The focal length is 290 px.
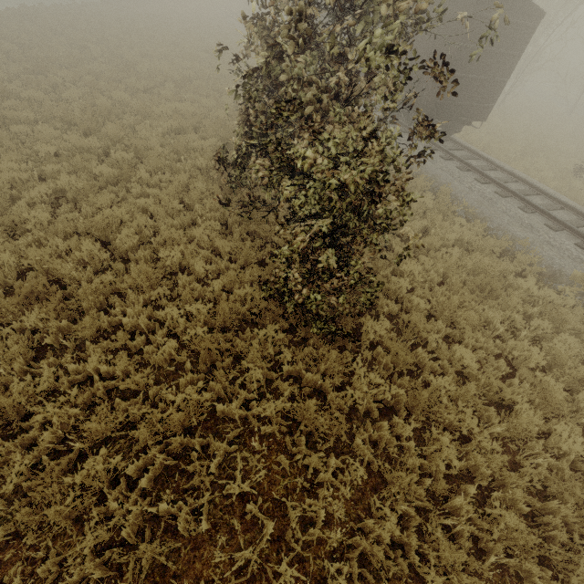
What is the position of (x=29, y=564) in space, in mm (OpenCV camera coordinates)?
(-2980, 3094, 3316)

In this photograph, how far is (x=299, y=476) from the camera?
4.27m

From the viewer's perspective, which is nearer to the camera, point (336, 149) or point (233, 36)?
point (336, 149)

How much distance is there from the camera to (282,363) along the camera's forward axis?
5.50m

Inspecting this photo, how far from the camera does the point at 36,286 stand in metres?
5.20

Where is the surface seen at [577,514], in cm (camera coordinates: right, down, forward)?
(408, 318, 418)

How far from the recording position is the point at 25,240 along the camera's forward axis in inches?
252

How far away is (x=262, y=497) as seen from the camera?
4.04m

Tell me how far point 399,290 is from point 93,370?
6.30 m

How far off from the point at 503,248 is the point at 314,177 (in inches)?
290

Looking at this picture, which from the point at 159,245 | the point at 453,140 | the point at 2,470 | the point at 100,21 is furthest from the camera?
the point at 100,21

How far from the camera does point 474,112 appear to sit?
503 inches

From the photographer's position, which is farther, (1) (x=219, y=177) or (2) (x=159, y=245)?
(1) (x=219, y=177)

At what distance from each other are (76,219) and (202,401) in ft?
20.3

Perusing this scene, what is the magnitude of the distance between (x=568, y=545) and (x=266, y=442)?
4352 mm

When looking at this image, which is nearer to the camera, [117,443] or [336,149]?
[336,149]

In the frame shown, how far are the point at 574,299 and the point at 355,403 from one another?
6.93 metres

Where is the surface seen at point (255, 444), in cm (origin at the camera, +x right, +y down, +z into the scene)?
(-52, 217, 414)

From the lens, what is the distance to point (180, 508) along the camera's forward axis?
3.77 meters

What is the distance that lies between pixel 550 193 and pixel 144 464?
14.7 metres

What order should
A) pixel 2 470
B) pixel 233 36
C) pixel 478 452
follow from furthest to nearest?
1. pixel 233 36
2. pixel 478 452
3. pixel 2 470

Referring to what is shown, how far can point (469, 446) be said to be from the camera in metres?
4.59

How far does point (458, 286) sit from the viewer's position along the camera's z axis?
23.1 feet
